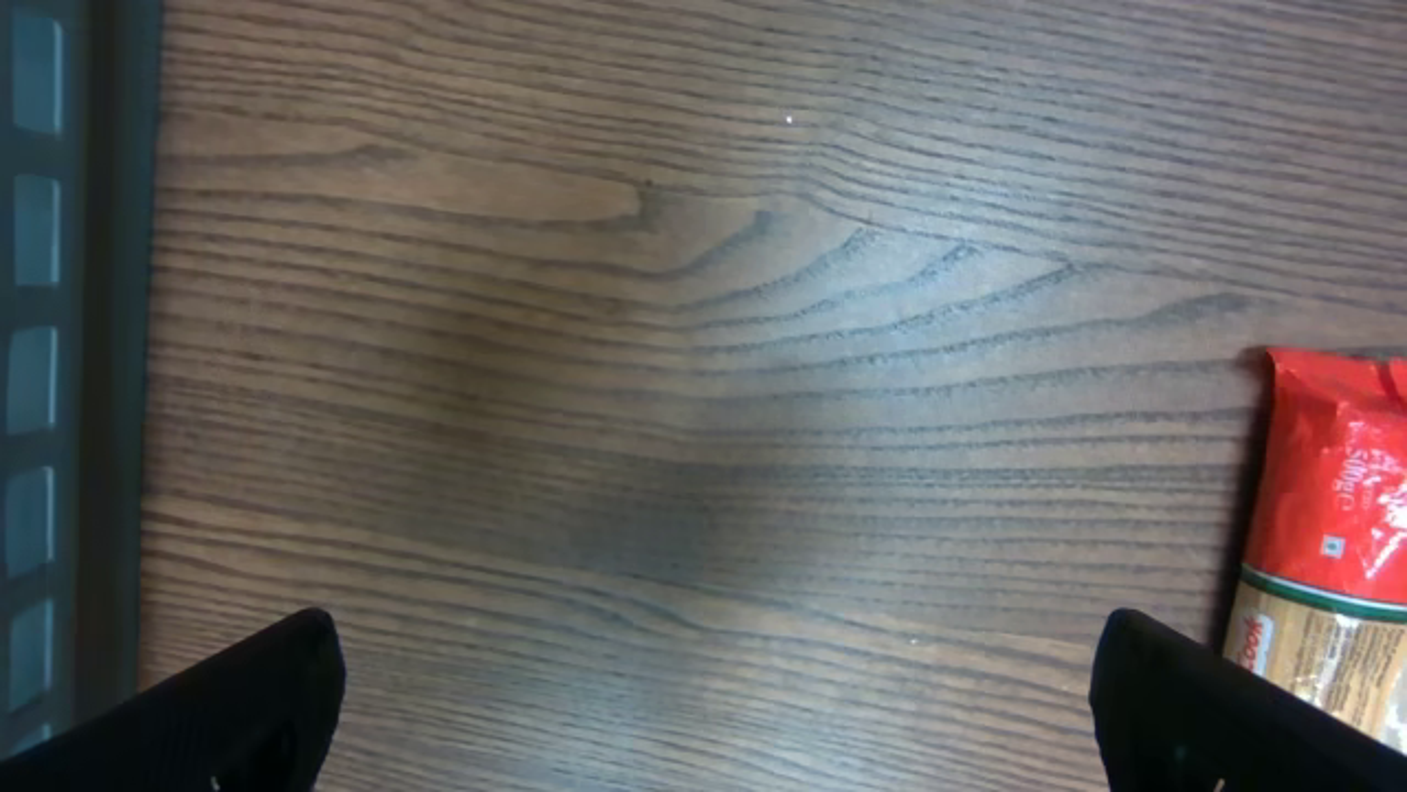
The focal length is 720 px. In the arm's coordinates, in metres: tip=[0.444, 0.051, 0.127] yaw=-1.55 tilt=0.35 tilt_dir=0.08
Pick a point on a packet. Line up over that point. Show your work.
Packet: pixel (1315, 634)
Spot straight below the gripper: (714, 459)
Offset right in the picture ≈ 0.172 m
Offset up in the picture ≈ -0.045 m
Picture right, in the arm's axes = (cos(yaw), sin(yaw)) = (cos(-1.55), sin(-1.55)) = (0.021, -1.000)
Picture up, in the arm's axes = (-sin(yaw), cos(yaw)) = (1.000, 0.021)
Move = offset right × picture right + offset up × picture up = 0.172 × (0.021, -1.000) + (-0.045) × (1.000, 0.021) = (-0.041, -0.173) m
Goal = tip + move = (0.444, 0.051) + (-0.041, -0.173) = (0.403, -0.122) m
Length of the move = √((-0.041)² + (-0.173)²) = 0.178 m
Already lined up (within 0.02 m)? 0.178 ≥ 0.02, so no
